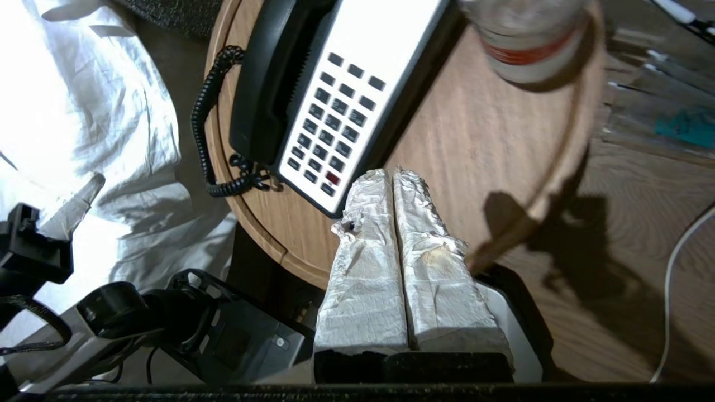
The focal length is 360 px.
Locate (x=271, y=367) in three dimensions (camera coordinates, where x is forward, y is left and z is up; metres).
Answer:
(0.548, 0.134, -0.252)

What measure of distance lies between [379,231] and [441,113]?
0.25 metres

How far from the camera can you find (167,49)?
502mm

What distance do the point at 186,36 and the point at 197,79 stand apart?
2.93 inches

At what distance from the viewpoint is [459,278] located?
0.272 ft

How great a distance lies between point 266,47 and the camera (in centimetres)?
29.1

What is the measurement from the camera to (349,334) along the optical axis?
0.07 meters

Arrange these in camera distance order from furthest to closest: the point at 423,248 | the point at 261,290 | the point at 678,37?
the point at 261,290, the point at 678,37, the point at 423,248

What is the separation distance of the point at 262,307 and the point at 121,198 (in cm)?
27.3

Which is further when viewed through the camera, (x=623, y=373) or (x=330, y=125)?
(x=623, y=373)

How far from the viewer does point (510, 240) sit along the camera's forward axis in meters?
0.29

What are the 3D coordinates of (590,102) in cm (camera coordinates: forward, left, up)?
(26.1, -17.1, 7.4)

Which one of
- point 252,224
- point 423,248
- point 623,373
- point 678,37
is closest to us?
point 423,248

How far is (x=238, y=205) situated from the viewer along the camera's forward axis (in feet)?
1.40

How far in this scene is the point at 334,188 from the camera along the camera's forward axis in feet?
1.08

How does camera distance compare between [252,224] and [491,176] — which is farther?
[252,224]

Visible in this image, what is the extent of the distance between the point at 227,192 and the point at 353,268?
363mm

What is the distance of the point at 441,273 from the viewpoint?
0.08 metres

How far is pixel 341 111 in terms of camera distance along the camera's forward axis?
0.31m

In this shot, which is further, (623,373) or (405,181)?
(623,373)

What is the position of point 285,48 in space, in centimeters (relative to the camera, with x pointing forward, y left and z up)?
(29.3, 6.0, 12.7)

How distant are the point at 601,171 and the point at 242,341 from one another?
2.554ft

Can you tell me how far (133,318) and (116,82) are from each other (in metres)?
0.31
